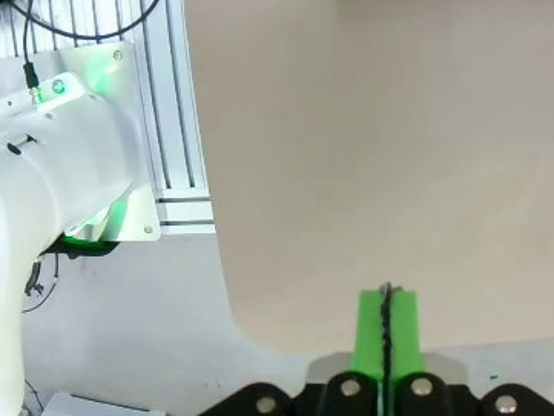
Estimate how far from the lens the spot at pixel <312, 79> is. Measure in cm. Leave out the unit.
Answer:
42.4
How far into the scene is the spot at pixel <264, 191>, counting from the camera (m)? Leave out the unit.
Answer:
0.468
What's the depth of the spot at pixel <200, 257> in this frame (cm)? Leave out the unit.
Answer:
158.0
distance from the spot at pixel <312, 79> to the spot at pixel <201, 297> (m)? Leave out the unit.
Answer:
1.287
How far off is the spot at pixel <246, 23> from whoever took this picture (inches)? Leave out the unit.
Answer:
16.3
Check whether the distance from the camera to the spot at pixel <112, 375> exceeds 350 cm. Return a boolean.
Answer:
false
